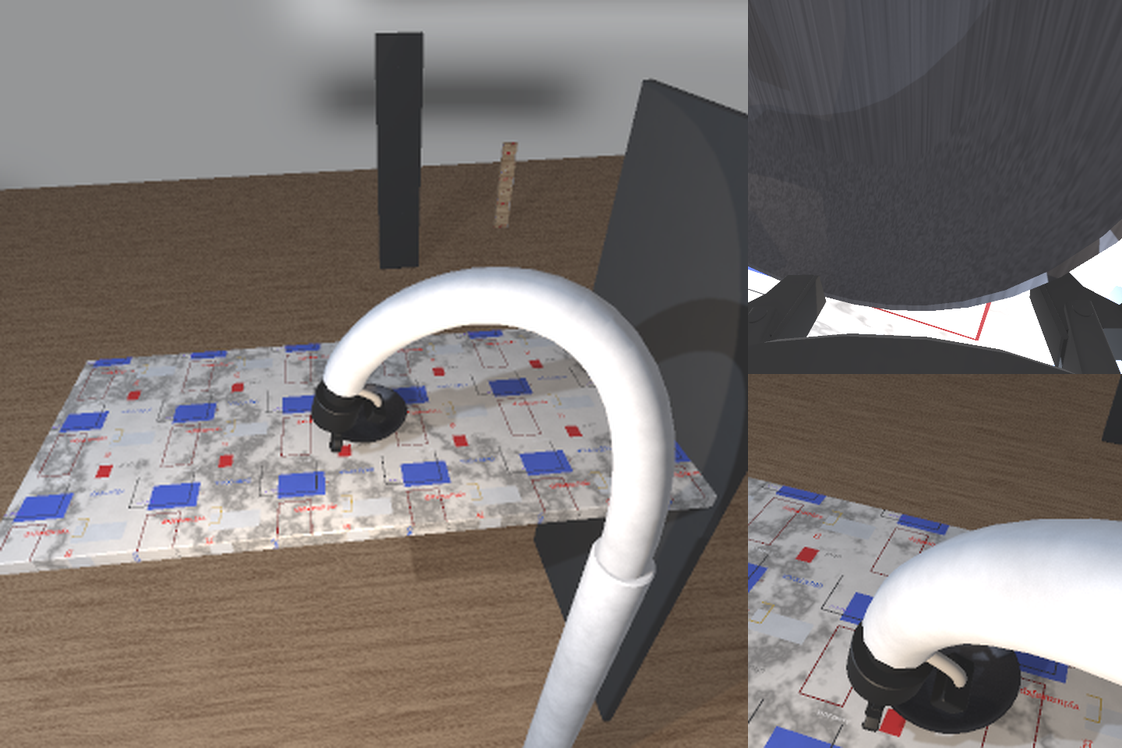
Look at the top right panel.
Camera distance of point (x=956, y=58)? 7.2 centimeters.
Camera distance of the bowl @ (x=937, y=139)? 8.7 centimeters.
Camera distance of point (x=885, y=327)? 18.7 centimeters.
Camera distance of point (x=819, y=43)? 8.1 centimeters.
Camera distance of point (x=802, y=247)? 10.4 centimeters.
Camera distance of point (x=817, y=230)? 10.5 centimeters.
